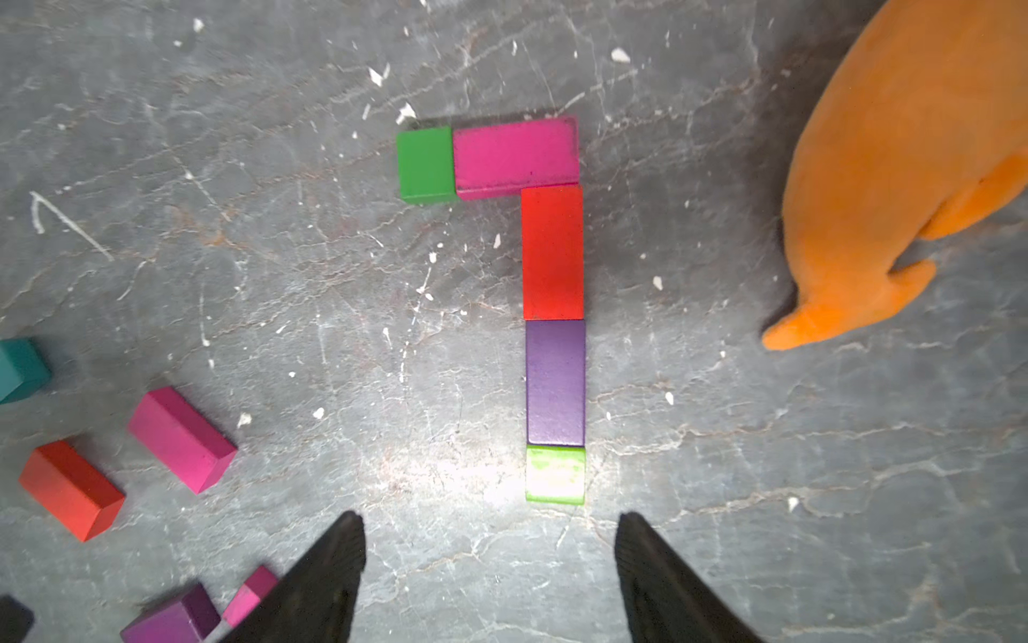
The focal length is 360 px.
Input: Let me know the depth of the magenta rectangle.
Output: 174 mm
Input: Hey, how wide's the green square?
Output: 28 mm
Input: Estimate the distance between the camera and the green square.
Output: 180 mm
